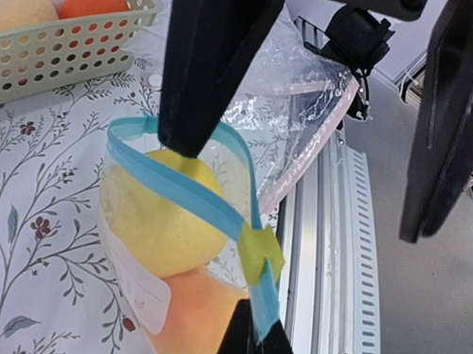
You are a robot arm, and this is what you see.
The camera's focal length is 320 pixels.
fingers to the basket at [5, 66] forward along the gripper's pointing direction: 5.3 inches
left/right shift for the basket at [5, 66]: Left by 7.5 inches
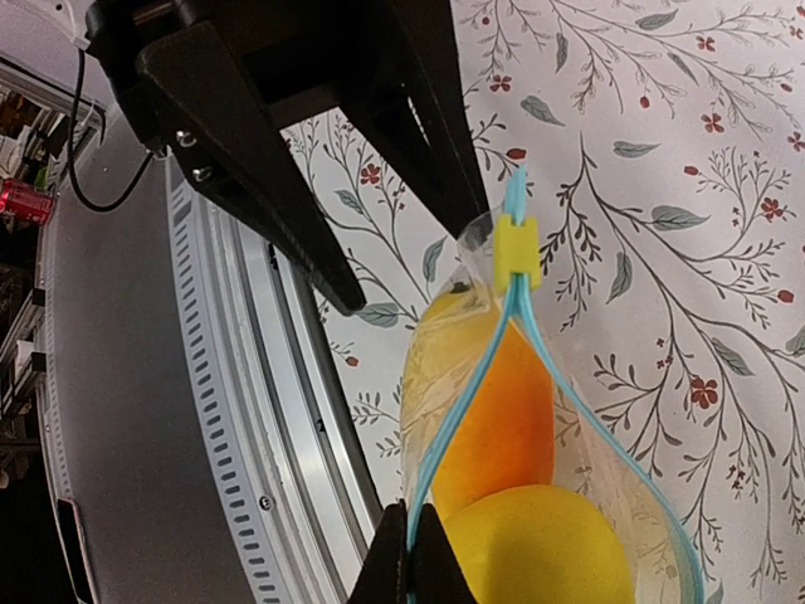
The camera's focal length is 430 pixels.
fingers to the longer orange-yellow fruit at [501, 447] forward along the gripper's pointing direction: 1.6 inches
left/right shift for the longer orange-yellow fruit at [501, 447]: Right by 1.3 inches
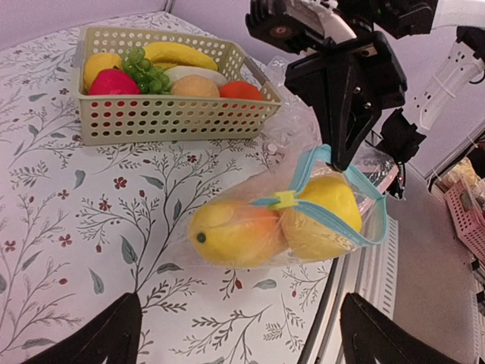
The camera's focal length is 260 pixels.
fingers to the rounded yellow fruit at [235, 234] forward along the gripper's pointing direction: 3.1 inches
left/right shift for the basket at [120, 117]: Left by 5.5 inches
